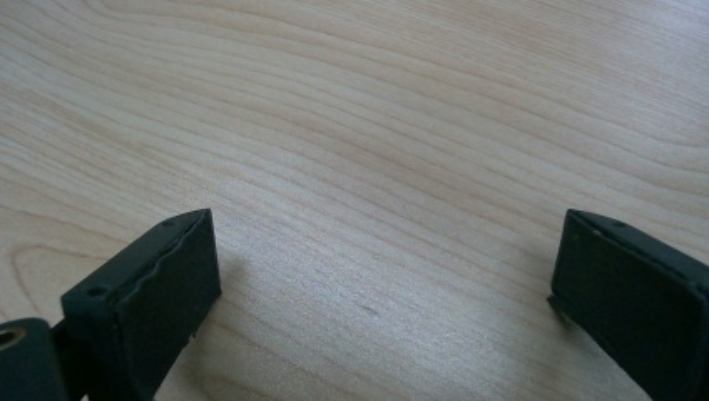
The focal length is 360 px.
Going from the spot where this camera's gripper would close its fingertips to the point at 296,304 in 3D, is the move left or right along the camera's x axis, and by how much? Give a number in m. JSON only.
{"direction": "left", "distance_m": 0.024}

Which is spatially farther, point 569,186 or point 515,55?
point 515,55

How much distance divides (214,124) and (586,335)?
0.125 metres

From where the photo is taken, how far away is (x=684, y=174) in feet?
0.368

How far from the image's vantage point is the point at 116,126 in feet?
0.400

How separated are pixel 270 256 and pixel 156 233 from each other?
37 millimetres

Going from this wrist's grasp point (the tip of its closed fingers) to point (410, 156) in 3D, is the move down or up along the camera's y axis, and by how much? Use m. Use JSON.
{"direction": "up", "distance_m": 0.021}

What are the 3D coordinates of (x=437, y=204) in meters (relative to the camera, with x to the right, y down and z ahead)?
(0.025, 0.001, 0.108)

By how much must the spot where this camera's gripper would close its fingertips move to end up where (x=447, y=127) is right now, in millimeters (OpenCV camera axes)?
(22, -31, 8)

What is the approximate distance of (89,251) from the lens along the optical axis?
0.101 metres

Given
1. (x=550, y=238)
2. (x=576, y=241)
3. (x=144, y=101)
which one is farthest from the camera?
(x=144, y=101)

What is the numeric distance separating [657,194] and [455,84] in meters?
0.071

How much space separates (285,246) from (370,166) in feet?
0.118

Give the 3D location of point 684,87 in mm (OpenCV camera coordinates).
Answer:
(118, -40, 128)

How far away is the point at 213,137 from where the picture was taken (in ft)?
0.392

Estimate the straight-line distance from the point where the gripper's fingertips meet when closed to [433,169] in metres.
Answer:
0.023

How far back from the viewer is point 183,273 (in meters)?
0.066

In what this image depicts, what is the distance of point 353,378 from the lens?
8.6 cm

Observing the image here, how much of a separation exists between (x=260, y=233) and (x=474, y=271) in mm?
60

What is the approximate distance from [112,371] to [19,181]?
0.319 ft

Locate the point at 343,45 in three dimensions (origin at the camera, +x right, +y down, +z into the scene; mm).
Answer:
(-4, -59, 139)

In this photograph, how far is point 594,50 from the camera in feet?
0.451

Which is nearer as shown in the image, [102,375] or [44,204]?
[102,375]

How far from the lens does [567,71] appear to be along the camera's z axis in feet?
0.435

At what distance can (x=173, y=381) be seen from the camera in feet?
0.282

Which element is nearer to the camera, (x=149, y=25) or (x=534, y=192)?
(x=534, y=192)

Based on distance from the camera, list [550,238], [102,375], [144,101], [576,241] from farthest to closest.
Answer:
[144,101]
[550,238]
[576,241]
[102,375]
